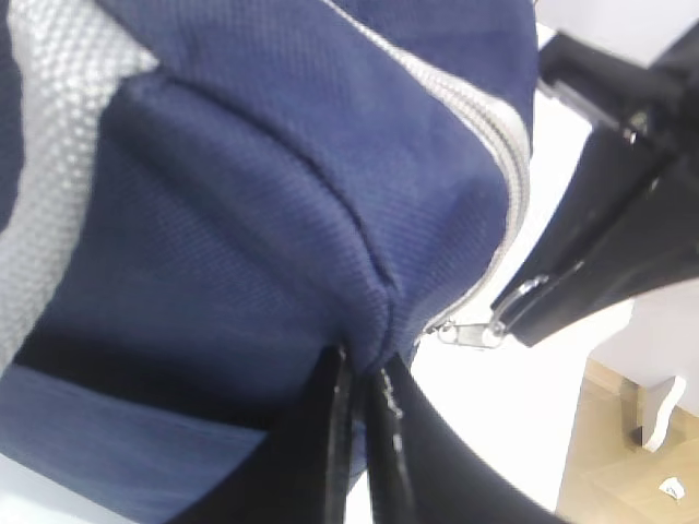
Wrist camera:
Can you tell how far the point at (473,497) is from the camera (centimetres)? 7.0cm
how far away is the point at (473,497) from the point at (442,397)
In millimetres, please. 196mm
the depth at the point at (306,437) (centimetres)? 8.6cm
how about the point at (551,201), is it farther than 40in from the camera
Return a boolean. false
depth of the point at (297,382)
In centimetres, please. 11.2cm
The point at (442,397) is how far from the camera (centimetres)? 25.9cm
